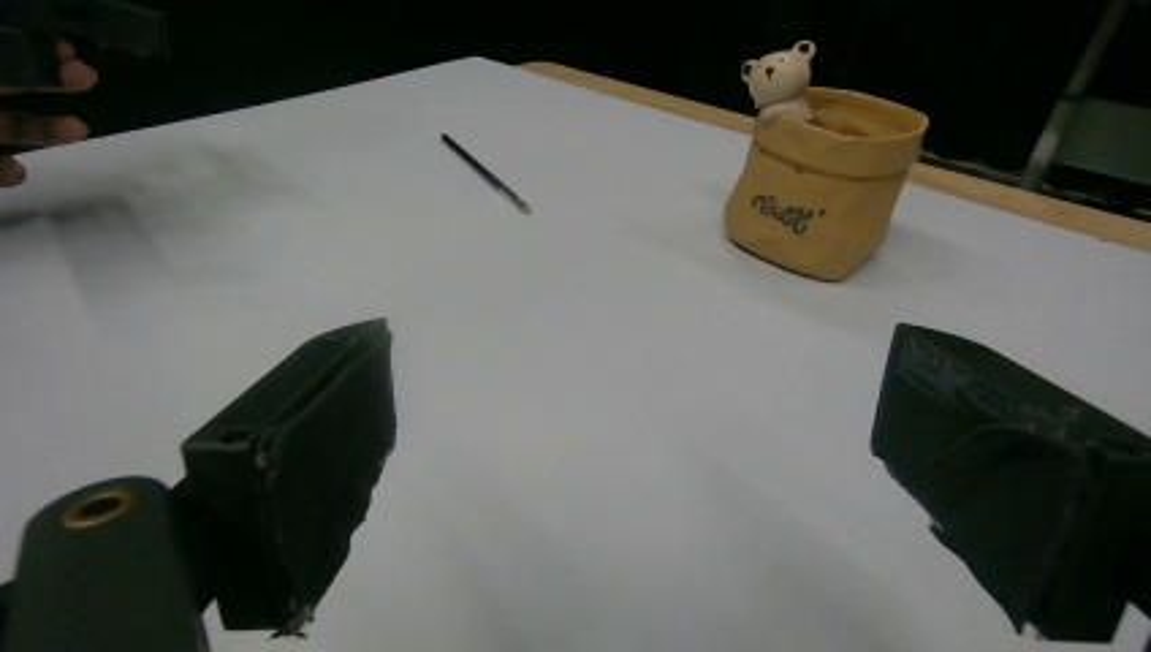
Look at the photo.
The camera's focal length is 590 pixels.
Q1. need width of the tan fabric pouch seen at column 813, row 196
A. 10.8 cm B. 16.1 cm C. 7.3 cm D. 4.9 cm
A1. C

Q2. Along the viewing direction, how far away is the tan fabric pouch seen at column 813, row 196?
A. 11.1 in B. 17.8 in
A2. A

